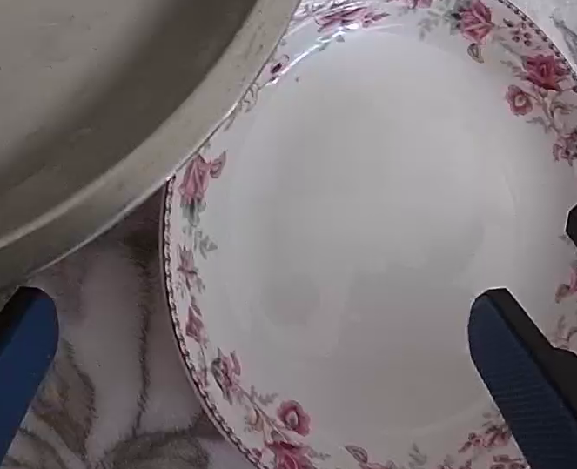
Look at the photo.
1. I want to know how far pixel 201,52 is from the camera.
4.1 in
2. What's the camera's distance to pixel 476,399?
7.2 in
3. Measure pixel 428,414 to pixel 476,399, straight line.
0.8 in
